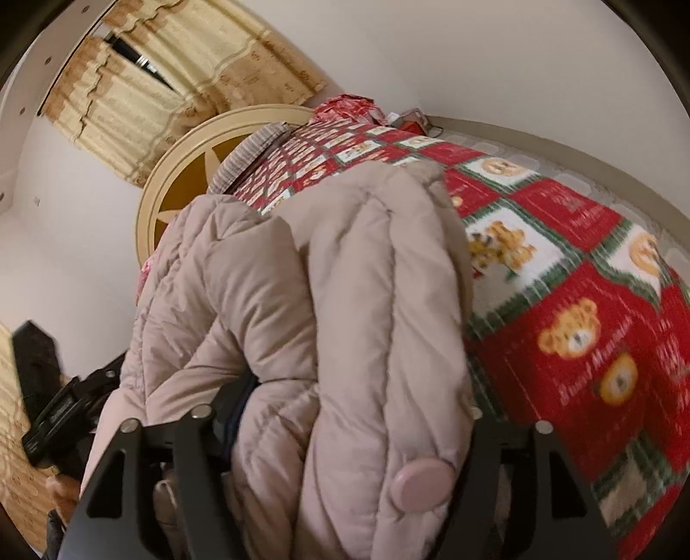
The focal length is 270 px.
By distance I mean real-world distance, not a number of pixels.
- range pixel x=512, y=205 to pixel x=287, y=331: 0.163 meters
- range pixel x=474, y=360 to pixel x=543, y=328: 0.036 meters
- range pixel x=298, y=379 to pixel x=543, y=383: 0.098 meters
- pixel x=367, y=150-pixel x=287, y=331 closer to camera: Pixel x=287, y=331
- more remote of pixel x=512, y=205 and pixel x=543, y=328: Pixel x=512, y=205
- pixel x=298, y=379 depth estimate: 0.088 meters
